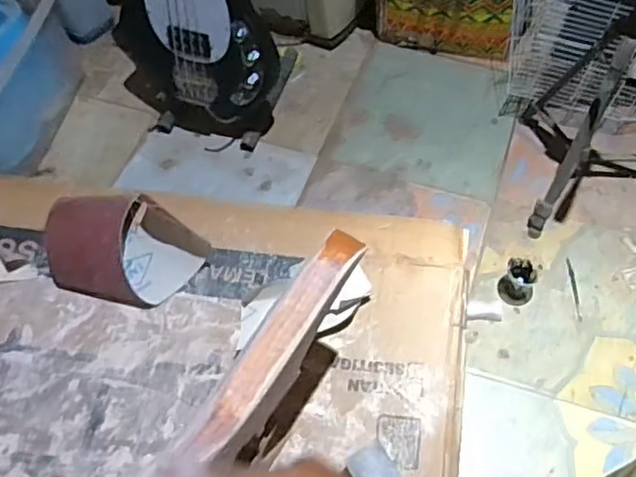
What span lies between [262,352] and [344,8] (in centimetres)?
114.5

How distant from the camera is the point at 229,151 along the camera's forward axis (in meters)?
1.38

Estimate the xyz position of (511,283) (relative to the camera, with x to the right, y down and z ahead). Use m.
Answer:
(0.383, 0.087, 1.151)

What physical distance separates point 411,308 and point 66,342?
39.9 cm

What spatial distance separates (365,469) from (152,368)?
270mm

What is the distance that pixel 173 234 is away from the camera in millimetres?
768

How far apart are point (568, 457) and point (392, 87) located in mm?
898

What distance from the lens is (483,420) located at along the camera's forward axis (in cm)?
105.3

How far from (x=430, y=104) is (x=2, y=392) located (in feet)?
3.45

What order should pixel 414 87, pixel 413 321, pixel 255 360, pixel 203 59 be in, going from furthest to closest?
1. pixel 414 87
2. pixel 203 59
3. pixel 413 321
4. pixel 255 360

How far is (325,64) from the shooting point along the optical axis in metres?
1.48

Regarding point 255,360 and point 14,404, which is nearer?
point 255,360

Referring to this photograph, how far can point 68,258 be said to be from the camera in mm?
756

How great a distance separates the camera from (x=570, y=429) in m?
1.03

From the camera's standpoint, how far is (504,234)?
125.3 centimetres

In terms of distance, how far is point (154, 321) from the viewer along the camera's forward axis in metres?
0.74

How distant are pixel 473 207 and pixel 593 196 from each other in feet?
0.98

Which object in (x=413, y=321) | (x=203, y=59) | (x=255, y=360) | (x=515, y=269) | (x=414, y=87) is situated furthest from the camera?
(x=414, y=87)

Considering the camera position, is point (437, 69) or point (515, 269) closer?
point (515, 269)

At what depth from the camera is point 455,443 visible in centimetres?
64.0

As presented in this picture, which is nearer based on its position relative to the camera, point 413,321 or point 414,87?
point 413,321

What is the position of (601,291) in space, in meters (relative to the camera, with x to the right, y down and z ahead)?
(0.569, 0.107, 1.147)

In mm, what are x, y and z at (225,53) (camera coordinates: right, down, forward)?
(-171, -360, 1209)
